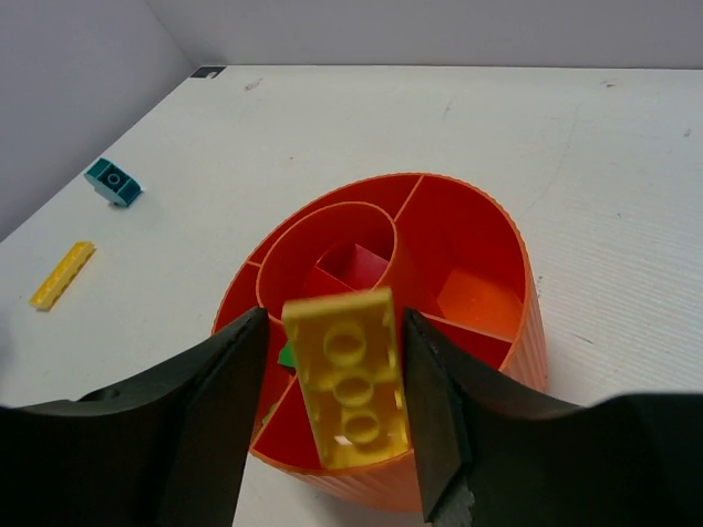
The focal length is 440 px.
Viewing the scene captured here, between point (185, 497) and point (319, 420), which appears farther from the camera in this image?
point (319, 420)

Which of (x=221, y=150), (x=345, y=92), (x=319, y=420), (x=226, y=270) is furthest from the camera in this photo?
(x=221, y=150)

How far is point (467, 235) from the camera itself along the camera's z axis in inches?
8.74

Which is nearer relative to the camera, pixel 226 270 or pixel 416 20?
pixel 226 270

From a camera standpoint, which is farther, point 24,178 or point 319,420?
point 24,178

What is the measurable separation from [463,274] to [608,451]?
0.710 feet

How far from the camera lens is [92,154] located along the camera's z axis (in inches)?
32.55

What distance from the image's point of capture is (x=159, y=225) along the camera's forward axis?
0.519 meters

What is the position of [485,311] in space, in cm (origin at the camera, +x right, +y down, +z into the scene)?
(7.2, 2.6, 23.4)

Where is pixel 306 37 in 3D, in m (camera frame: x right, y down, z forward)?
(-0.061, -0.306, 0.587)

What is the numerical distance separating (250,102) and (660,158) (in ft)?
1.730

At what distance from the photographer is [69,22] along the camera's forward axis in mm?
749

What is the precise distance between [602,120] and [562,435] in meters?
0.343

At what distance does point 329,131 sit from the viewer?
0.483 meters

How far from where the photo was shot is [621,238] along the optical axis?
9.98 inches

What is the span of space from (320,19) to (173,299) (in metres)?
0.386

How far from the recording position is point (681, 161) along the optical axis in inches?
10.59

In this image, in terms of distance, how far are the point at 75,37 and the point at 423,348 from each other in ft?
3.025

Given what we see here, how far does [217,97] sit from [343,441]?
69.8 cm

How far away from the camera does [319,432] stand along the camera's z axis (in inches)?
5.42

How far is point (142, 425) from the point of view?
0.206 ft

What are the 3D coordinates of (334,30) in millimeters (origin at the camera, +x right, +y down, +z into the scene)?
(-21, -290, 540)

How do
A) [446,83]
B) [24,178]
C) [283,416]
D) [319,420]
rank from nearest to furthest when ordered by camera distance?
[319,420] → [283,416] → [446,83] → [24,178]
